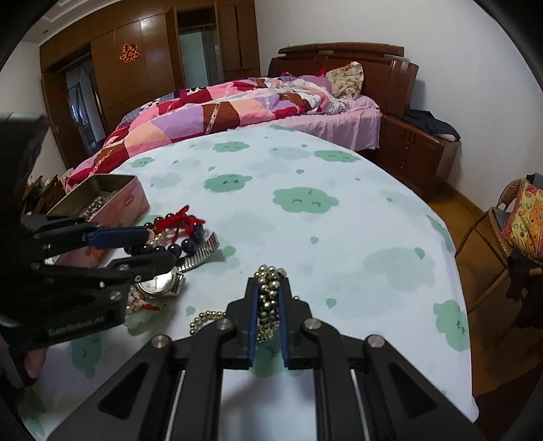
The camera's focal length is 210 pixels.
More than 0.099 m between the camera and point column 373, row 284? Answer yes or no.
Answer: yes
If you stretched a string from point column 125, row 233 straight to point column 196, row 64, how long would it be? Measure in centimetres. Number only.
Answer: 415.9
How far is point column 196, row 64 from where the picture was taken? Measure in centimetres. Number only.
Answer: 273.3
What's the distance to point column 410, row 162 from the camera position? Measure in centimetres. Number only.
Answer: 108.8
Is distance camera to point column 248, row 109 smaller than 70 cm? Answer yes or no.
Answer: no
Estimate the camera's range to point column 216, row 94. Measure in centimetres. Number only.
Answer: 103.9
